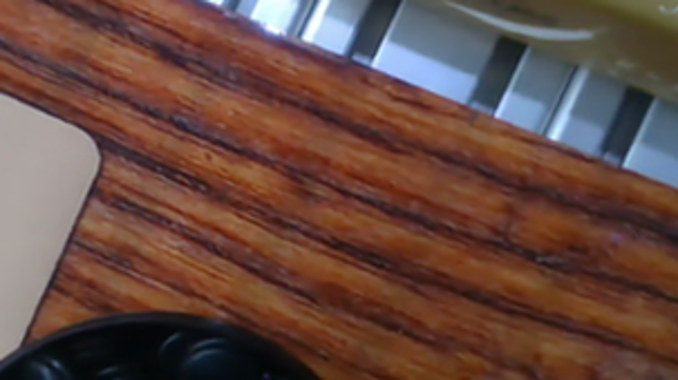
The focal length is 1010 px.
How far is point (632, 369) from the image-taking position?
301 millimetres

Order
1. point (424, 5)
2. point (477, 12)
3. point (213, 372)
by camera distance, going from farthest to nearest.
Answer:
point (424, 5)
point (477, 12)
point (213, 372)

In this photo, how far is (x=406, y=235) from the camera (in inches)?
11.87

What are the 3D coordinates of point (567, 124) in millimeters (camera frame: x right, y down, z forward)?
(68, -20, 308)

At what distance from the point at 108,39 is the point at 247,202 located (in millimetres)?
65

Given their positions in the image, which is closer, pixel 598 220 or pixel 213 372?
pixel 213 372

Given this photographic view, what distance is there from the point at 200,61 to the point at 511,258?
0.109 metres

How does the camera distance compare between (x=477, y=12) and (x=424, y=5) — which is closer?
(x=477, y=12)

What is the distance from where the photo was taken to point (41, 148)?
0.980 feet

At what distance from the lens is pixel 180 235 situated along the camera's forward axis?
29.9 cm

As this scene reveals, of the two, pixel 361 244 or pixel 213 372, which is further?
pixel 361 244

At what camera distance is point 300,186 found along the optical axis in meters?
0.301

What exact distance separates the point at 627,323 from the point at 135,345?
0.469 feet

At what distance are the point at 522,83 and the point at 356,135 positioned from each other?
0.052 meters

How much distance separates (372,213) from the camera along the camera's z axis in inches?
11.88

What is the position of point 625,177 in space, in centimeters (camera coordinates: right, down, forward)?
(8.3, -0.4, 30.4)

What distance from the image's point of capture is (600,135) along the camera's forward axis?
1.012 ft

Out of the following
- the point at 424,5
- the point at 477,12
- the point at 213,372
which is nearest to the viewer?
the point at 213,372

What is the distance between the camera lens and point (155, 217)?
29.9 centimetres

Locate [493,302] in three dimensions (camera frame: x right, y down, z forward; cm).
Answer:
(4.5, 3.3, 30.1)

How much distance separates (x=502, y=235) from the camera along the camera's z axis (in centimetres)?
30.2
